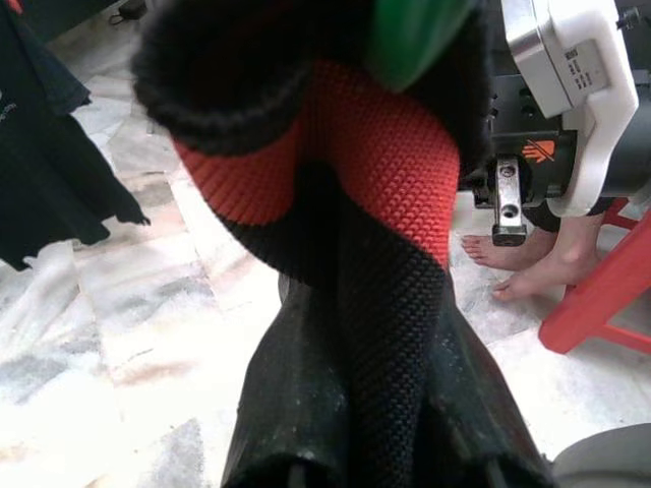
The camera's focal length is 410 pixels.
Distance from camera to the point at (61, 424) minus distance to the point at (235, 136): what is it? Tell me briefly.
Answer: About 78.4 cm further away.
need distance the point at (511, 323) to the point at (235, 136)
Tell me briefly.
Answer: 98.7 cm or so.
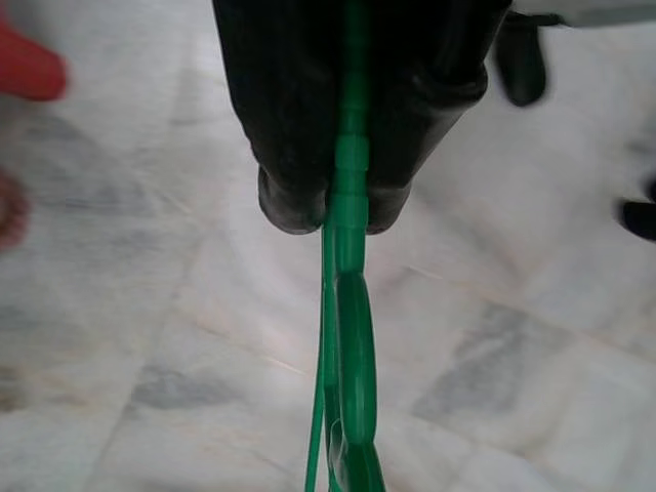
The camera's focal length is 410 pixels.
Distance from camera to the point at (440, 417) minus distance to the point at (548, 52): what is it? Tell me briefly.
Answer: About 12.8 cm further away.
need distance the point at (47, 88) to the point at (548, 52)
Tell me briefly.
Answer: 72.2 cm or so.
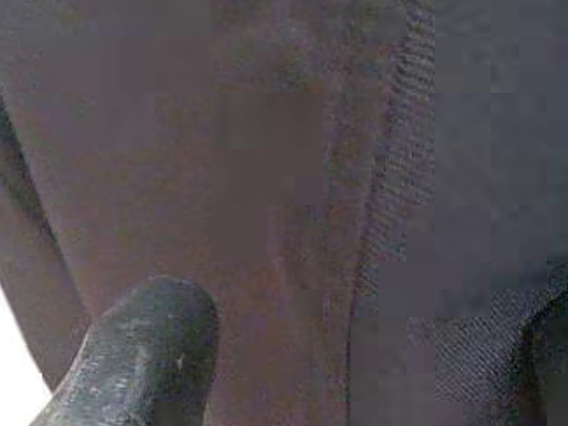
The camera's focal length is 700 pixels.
need distance the point at (400, 65) to the point at (81, 405)
Tell me briefly.
Answer: 5.0 cm or so.
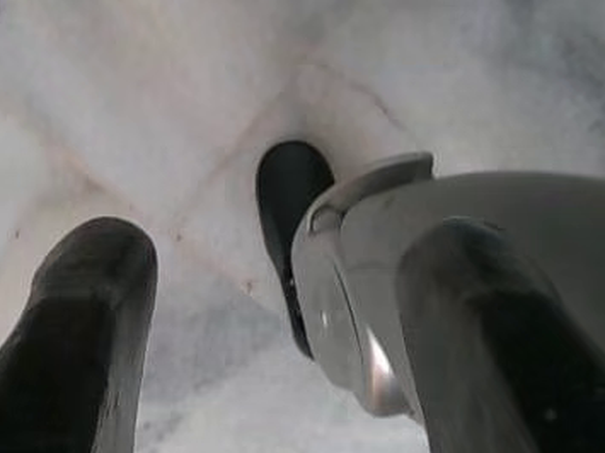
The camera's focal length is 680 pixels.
need distance the point at (241, 123) to the point at (604, 370)
Tell me briefly.
Answer: 53.7 cm or so.
